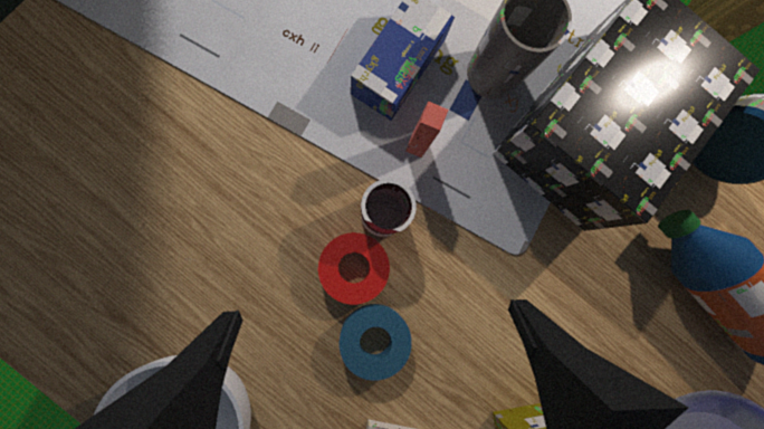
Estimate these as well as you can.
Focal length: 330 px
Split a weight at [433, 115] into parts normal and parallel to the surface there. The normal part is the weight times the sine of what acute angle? 90°
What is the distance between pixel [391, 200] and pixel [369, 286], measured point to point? 9.3 centimeters
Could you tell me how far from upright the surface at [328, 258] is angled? 90°
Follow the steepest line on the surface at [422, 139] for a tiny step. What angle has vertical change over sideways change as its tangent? 90°
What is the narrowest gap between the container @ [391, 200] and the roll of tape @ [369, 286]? 0.5 centimeters
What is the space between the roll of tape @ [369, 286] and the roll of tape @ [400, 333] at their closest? 0.5 centimeters
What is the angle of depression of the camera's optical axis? 80°
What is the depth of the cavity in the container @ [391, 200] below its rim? 4.8 centimeters
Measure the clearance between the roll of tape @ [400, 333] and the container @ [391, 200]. 7.0 centimeters
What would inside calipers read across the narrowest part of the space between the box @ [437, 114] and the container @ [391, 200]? 4.6 centimeters
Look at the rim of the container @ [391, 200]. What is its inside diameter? 4.3 centimeters
